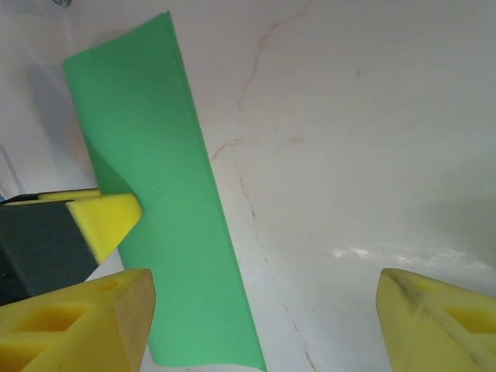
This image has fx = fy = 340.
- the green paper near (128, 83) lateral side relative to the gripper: Left.
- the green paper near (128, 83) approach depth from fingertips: 5.1 inches.
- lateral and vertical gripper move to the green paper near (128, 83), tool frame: Left 3.2 inches / up 1.0 inches.
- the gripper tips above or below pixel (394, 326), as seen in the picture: Above.
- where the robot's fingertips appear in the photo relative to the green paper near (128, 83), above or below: Below.
